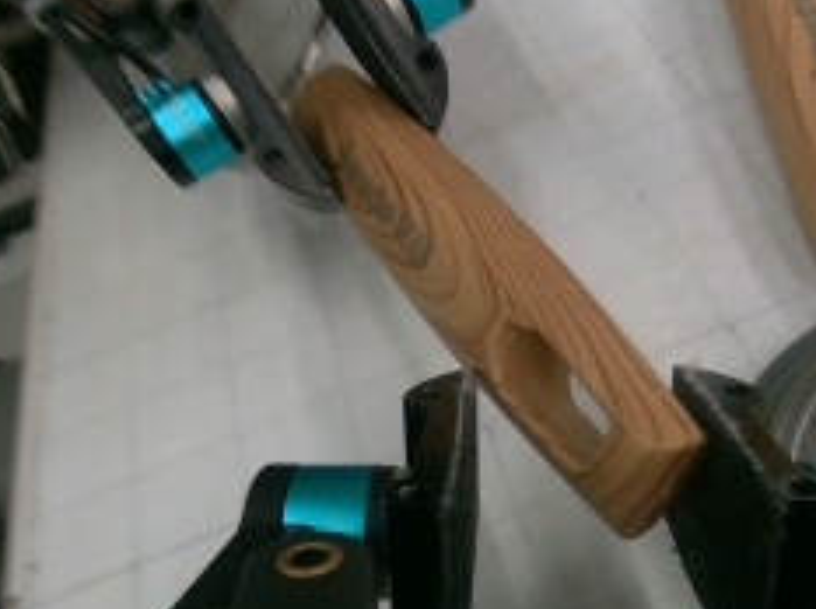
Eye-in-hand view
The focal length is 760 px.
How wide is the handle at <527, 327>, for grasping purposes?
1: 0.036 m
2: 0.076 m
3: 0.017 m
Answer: 3
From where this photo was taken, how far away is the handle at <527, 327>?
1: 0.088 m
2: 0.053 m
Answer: 1
